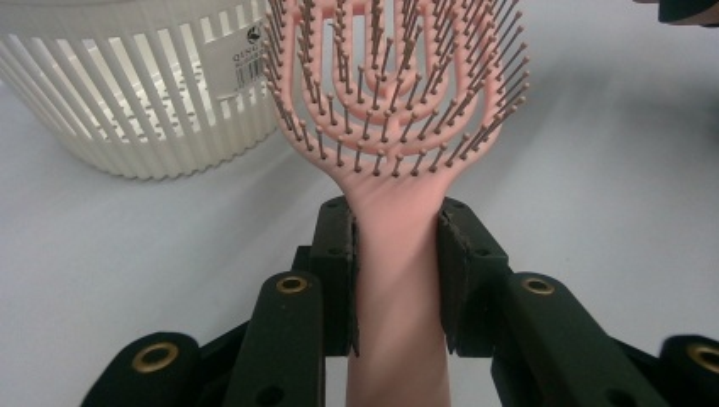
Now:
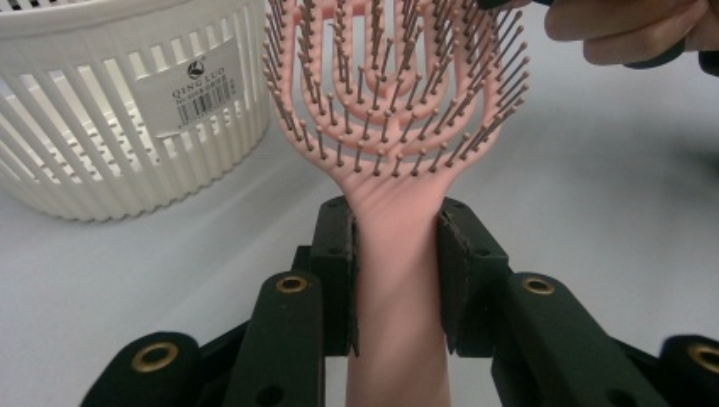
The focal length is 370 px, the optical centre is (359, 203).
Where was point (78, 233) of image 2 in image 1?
[121, 193]
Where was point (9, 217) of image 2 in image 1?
[55, 177]
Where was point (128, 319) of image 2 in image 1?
[174, 272]
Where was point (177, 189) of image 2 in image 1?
[213, 153]
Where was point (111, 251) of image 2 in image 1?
[153, 210]
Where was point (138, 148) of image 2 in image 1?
[182, 111]
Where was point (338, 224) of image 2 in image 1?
on the gripper
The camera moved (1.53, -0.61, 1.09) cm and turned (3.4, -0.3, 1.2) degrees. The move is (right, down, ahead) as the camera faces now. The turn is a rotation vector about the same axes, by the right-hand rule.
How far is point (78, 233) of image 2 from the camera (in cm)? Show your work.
Same point in image 1: (121, 193)
Lens distortion: small
With the camera's turn undone = (121, 193) rotated by (-3.4, 0.3, -1.2) degrees = (124, 220)
Parallax in x = 124 - 78 = 46 px
Pixels from centre = 124 - 359 = -235 px
Depth = (focal length · move right - pixels from centre · move ahead) / parallax = (370 · 1.53 - (-235) · 1.09) / 46 = (566.1 - (-256.15)) / 46 = 822.25 / 46 = 17.9 cm
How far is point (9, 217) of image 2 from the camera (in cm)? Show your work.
Same point in image 1: (55, 177)
Lens distortion: small
With the camera's turn undone = (55, 177) rotated by (-3.4, 0.3, -1.2) degrees = (59, 205)
Parallax in x = 59 - 9 = 50 px
Pixels from centre = 59 - 359 = -300 px
Depth = (focal length · move right - pixels from centre · move ahead) / parallax = (370 · 1.53 - (-300) · 1.09) / 50 = (566.1 - (-327)) / 50 = 893.1 / 50 = 17.9 cm
